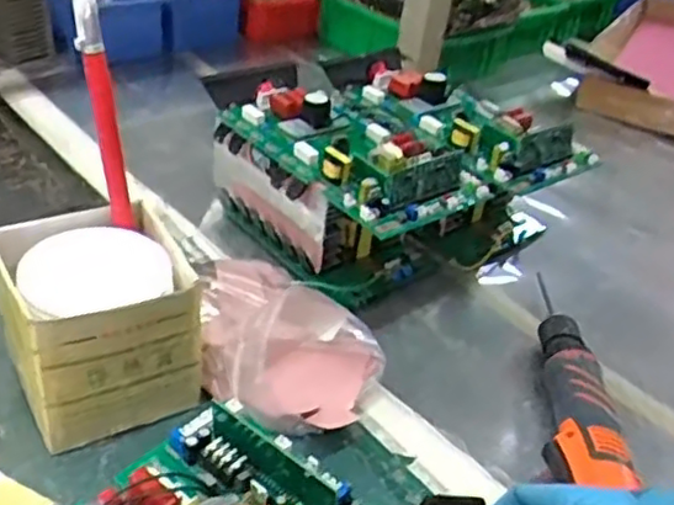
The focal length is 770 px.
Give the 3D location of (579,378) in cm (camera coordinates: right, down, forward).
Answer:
(17.1, 8.9, 54.9)

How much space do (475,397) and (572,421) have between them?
0.08 m

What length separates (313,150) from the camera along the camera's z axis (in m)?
0.63

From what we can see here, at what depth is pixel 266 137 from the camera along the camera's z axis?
2.140ft

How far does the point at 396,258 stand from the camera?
68.3cm

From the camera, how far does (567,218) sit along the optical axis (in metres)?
0.86

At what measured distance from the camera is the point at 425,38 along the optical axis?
0.87 m

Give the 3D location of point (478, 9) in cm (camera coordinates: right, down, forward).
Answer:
(17.1, -29.4, 93.9)

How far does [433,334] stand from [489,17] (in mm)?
505

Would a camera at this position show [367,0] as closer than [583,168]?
No

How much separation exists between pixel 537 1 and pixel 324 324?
76.2 cm

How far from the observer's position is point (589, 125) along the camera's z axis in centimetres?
102.5

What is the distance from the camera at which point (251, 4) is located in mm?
1088

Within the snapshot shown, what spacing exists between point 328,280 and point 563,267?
0.751 ft

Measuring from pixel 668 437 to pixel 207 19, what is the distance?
2.521 feet

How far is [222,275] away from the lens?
60.4 centimetres

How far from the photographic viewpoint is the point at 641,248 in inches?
31.07

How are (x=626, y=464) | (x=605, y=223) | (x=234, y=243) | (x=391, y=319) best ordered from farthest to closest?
(x=605, y=223), (x=234, y=243), (x=391, y=319), (x=626, y=464)

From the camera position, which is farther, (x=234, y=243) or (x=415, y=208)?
(x=234, y=243)

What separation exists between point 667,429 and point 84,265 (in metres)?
0.42

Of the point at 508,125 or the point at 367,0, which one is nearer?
the point at 508,125

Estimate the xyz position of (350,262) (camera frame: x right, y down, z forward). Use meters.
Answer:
(0.012, 0.009, 0.676)

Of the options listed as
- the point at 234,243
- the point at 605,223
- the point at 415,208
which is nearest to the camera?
the point at 415,208
